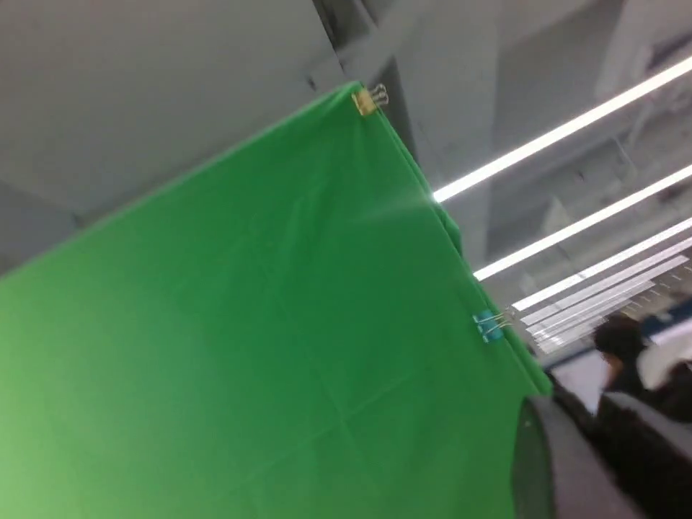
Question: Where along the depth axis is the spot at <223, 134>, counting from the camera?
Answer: about 265.2 centimetres

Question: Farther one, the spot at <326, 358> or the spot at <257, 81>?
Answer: the spot at <257, 81>

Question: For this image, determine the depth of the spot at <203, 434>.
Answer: about 68.9 centimetres

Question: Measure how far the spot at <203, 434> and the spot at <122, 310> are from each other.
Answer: about 16.3 centimetres

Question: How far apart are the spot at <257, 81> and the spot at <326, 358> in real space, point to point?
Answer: about 193.2 centimetres

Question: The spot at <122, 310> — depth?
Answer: about 71.7 centimetres

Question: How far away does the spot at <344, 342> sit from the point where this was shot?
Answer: about 68.3 centimetres

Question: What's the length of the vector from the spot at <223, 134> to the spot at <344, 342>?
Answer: about 211.5 centimetres

